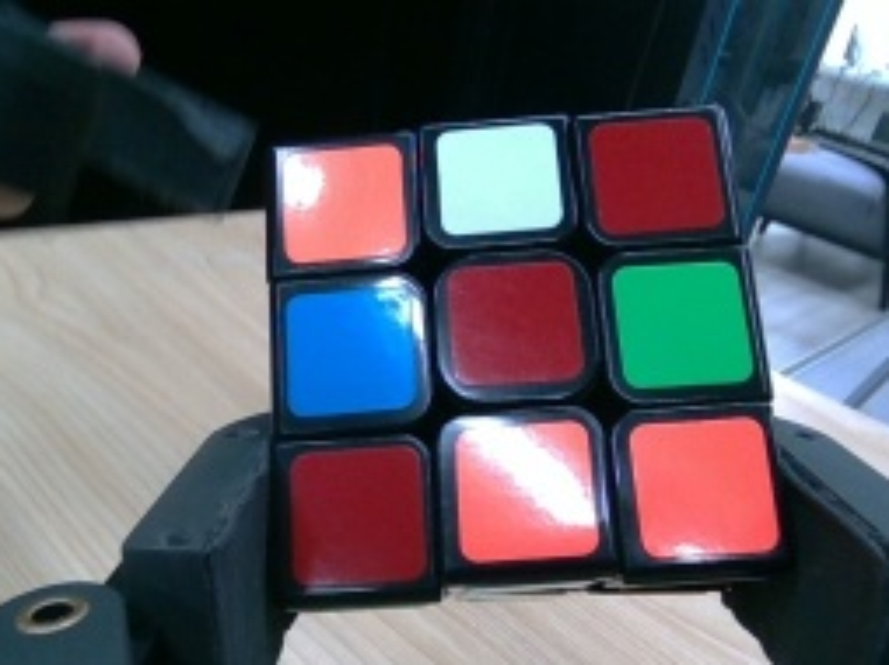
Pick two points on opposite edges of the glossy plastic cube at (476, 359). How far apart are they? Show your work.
True size ≈ 5.6 cm
Edge pixels: (273, 372), (759, 343)
Size in the image = √((759 − 273)² + (372 − 343)²) = 487 px
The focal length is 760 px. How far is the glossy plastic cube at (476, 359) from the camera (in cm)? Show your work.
Distance from the camera = focal length × true size / size in the image = 760 × 5.6 / 487 = 8.7 cm
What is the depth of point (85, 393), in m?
0.327
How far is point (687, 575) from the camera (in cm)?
8.2
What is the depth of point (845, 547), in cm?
7.4
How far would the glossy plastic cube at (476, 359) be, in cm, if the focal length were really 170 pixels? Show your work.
Distance from the camera = focal length × true size / size in the image = 170 × 5.6 / 487 = 2.0 cm
